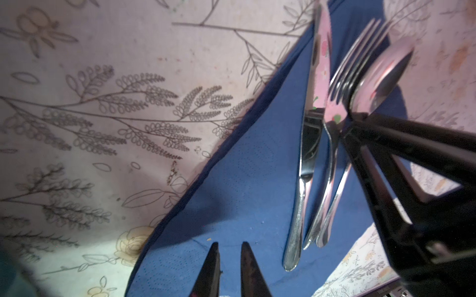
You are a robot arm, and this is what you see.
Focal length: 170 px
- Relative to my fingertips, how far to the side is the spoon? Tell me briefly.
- 9.2 cm to the right.
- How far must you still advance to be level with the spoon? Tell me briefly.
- 4.7 cm forward.
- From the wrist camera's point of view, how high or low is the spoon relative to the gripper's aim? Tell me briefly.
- 7.9 cm up relative to the gripper axis.
